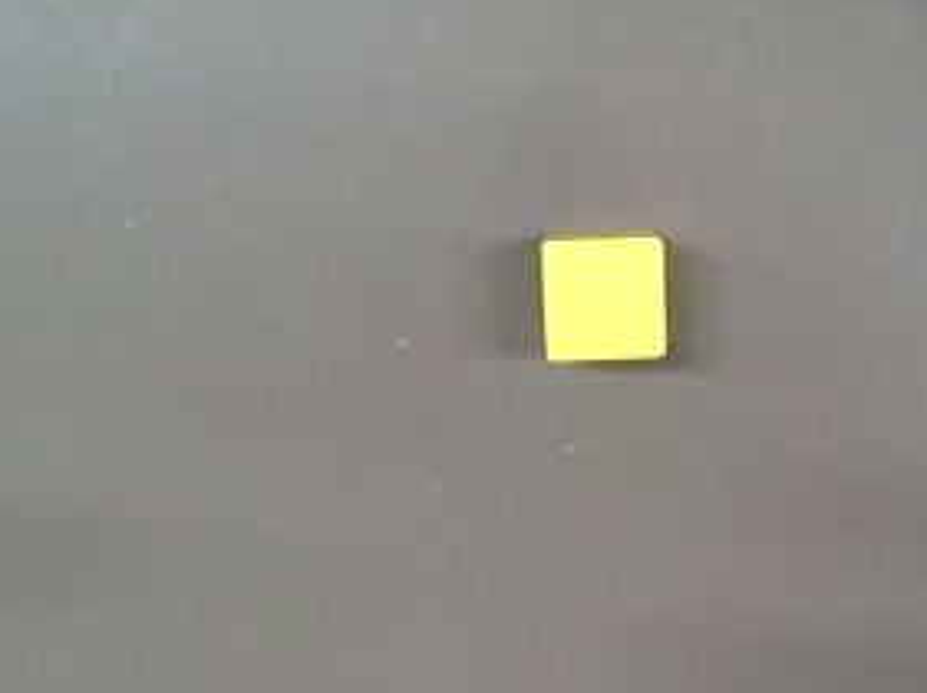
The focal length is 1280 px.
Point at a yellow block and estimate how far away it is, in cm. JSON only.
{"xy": [608, 285], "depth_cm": 51.7}
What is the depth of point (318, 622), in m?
0.601
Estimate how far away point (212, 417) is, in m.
0.584
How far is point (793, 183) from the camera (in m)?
0.561
